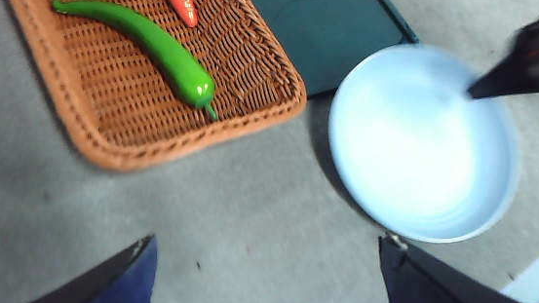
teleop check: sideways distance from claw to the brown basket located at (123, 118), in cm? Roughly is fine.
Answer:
left 12 cm
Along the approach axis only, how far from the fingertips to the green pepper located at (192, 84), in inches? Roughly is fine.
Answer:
10 in
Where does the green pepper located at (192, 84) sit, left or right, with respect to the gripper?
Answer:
left
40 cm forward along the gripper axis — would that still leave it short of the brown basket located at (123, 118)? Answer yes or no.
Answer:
no
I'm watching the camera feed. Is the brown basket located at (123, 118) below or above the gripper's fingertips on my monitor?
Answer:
above
